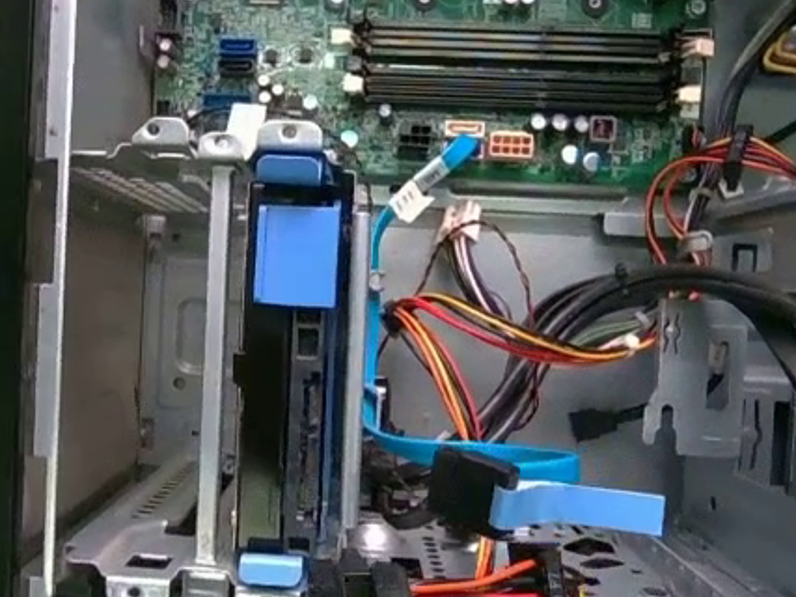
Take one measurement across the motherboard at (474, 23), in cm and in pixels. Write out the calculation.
Actual size ≈ 24.3 cm
Opposite edges: (159, 23), (709, 23)
Apparent size = 709 − 159 = 550 px
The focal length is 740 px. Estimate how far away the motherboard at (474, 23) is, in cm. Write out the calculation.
Distance from the camera = focal length × actual size ÷ apparent size = 740 × 24.3 ÷ 550 = 32.7 cm
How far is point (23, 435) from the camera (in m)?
0.18
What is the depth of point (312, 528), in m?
0.20
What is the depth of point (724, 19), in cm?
32.9
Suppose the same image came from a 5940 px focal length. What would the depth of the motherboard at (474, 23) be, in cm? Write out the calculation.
Distance from the camera = focal length × actual size ÷ apparent size = 5940 × 24.3 ÷ 550 = 262.4 cm
